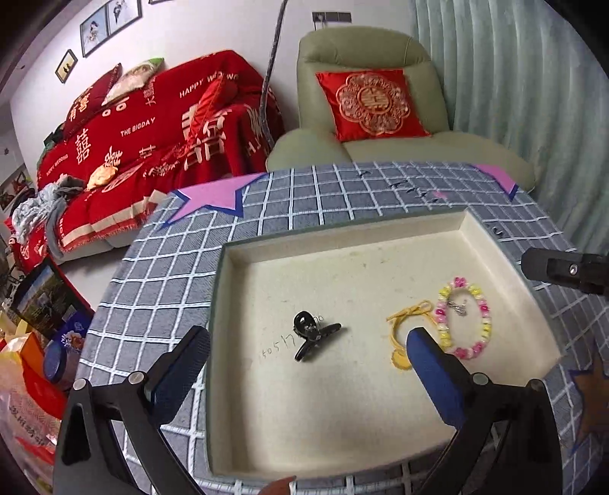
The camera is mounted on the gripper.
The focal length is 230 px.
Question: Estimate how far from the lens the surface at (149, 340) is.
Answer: 19.3 centimetres

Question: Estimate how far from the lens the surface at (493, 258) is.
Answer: 20.1 centimetres

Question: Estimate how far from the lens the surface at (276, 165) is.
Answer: 59.0 centimetres

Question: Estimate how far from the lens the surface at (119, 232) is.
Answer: 91.0 centimetres

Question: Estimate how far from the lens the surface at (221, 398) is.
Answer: 14.0 centimetres

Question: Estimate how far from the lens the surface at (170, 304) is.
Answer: 22.5 centimetres

